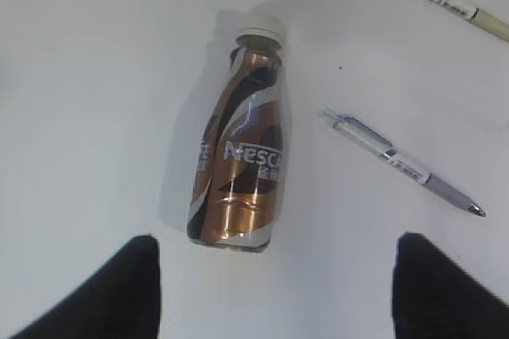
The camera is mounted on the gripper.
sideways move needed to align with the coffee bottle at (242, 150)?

21mm left, roughly.

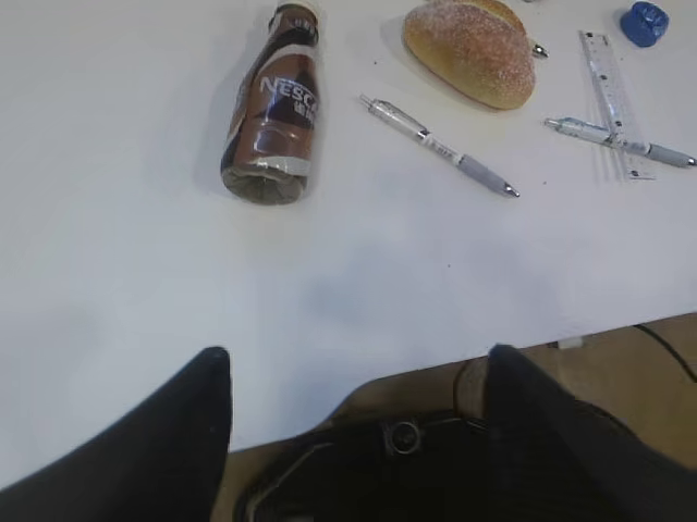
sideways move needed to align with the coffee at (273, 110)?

53mm left, roughly.

